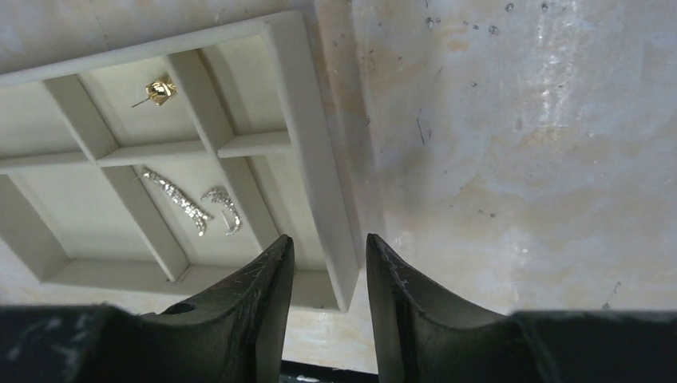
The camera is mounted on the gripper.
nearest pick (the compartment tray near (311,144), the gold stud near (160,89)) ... the compartment tray
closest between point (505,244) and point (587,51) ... point (587,51)
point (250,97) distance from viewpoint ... 6.0in
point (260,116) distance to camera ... 6.1in
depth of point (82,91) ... 6.8in
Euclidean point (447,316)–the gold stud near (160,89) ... 6.0in
